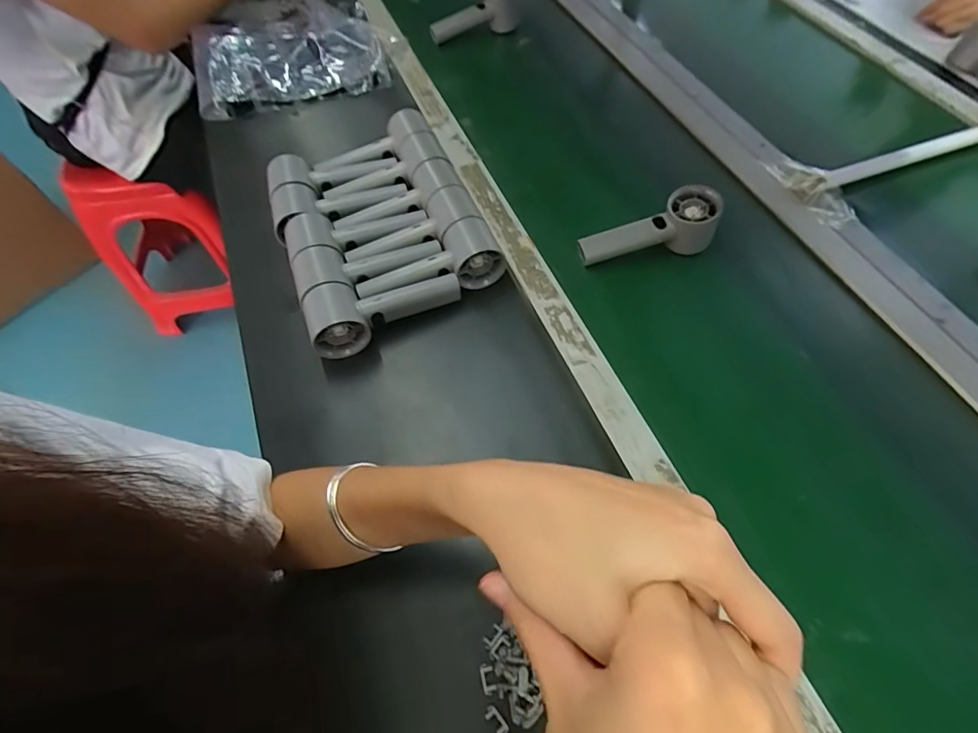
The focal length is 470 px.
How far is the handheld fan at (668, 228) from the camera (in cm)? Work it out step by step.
Opposite edges: (585, 265), (721, 196)
Real span ≈ 18.0 cm
Span in the image = √((721 − 585)² + (265 − 196)²) = 153 px
Distance from the camera = focal length × real span ÷ span in the image = 470 × 18.0 ÷ 153 = 55.3 cm
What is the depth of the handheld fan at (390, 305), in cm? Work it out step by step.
Opposite edges: (307, 328), (460, 286)
Real span ≈ 16.6 cm
Span in the image = √((460 − 307)² + (328 − 286)²) = 159 px
Distance from the camera = focal length × real span ÷ span in the image = 470 × 16.6 ÷ 159 = 49.1 cm
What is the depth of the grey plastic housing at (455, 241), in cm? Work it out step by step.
Opposite edges: (360, 297), (483, 221)
Real span ≈ 15.7 cm
Span in the image = √((483 − 360)² + (297 − 221)²) = 145 px
Distance from the camera = focal length × real span ÷ span in the image = 470 × 15.7 ÷ 145 = 50.9 cm
